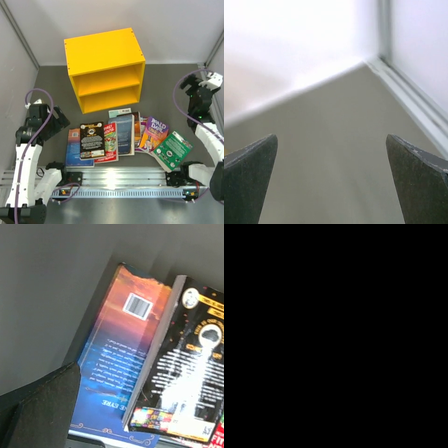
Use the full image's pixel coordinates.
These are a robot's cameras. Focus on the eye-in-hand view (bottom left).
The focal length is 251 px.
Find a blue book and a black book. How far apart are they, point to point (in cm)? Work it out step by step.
Blue book: pixel (118, 354), depth ≈ 29.9 cm
Black book: pixel (198, 367), depth ≈ 31.5 cm
Offset across the image ≈ 10.0 cm
Depth offset = 31.5 − 29.9 = 1.6 cm
Distance = √(offset across the image² + depth offset²) = √(10.0² + 1.6²) = 10.1 cm
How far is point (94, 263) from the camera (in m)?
0.291
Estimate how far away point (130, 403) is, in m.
0.312
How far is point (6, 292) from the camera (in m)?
0.270
